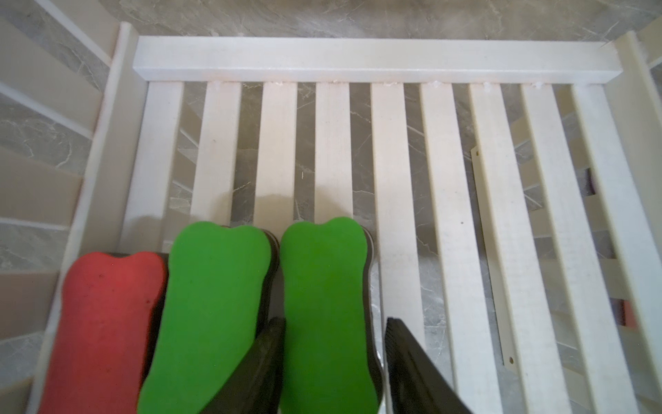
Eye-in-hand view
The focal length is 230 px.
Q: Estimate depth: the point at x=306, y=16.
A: around 313 mm
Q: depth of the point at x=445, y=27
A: around 318 mm
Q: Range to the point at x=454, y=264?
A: around 112 mm
